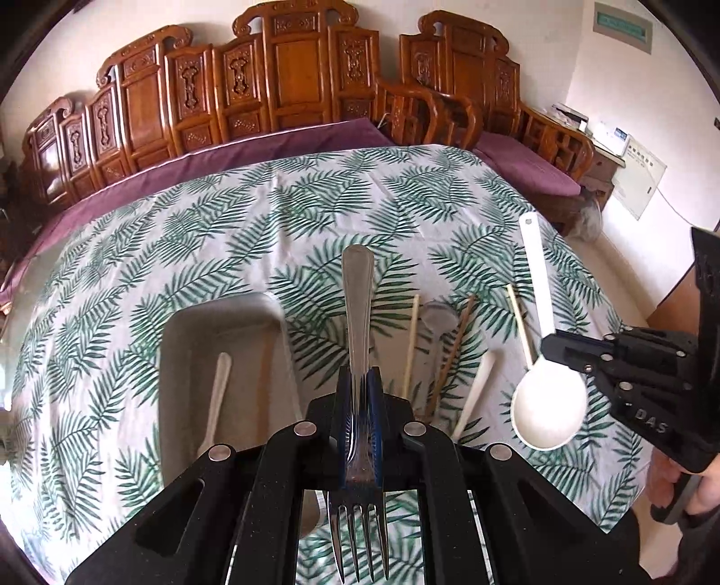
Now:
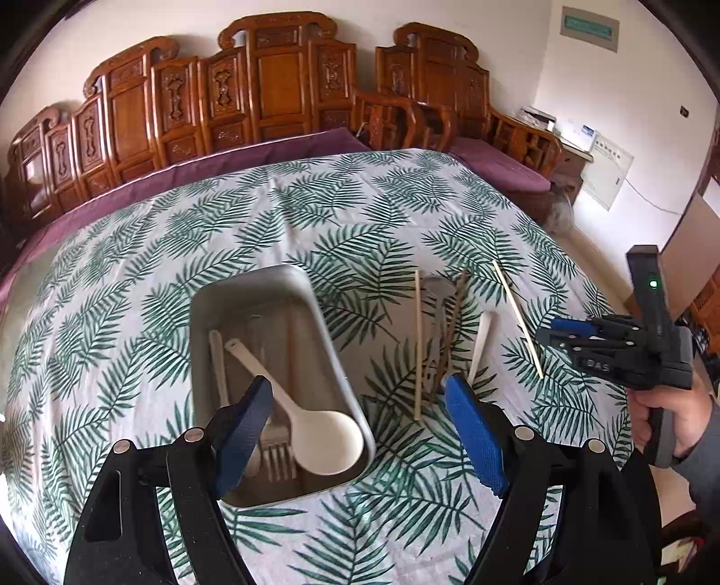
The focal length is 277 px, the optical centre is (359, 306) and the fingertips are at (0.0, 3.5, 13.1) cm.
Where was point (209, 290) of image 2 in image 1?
[180, 317]
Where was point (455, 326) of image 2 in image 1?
[451, 367]
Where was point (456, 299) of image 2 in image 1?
[458, 332]
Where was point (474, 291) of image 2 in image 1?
[480, 323]
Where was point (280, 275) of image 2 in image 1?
[252, 303]
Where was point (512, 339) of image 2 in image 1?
[515, 385]
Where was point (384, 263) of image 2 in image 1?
[381, 285]
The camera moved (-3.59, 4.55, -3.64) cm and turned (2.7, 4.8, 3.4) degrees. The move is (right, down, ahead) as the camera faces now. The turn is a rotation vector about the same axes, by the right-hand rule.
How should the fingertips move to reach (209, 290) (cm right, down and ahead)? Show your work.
Same point in image 1: (180, 317)
Lens distortion: too large to triangulate
Estimated depth ≈ 24.7 cm
Right of the camera ≈ -15.0 cm
Down from the camera ≈ -1.5 cm
From the fingertips = (right, down, depth) − fingertips = (-15.0, -1.5, 24.7) − (0.0, 3.5, 13.1) = (-15.0, -5.0, 11.6) cm
Is that point where the fingertips would close? no
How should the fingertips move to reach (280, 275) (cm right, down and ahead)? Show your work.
Same point in image 1: (252, 303)
Lens distortion: small
Without the rotation = (252, 303) rotated by (-2.7, -4.8, -3.4) degrees = (225, 323)
Shift in x = 225 − 280 = -55 px
Pixels from centre = 225 − 359 = -134 px
Depth = (focal length × move right − pixels from centre × move ahead) ÷ shift = (277 × (-3.59) − (-134) × (-3.64)) ÷ (-55) = (-994.43 − 487.76) ÷ (-55) = -1482.19 ÷ (-55) = 26.9 cm
Right of the camera ≈ -8.0 cm
Down from the camera ≈ -3.1 cm
From the fingertips = (right, down, depth) − fingertips = (-8.0, -3.1, 26.9) − (0.0, 3.5, 13.1) = (-8.0, -6.6, 13.8) cm
Is that point where the fingertips would close? no
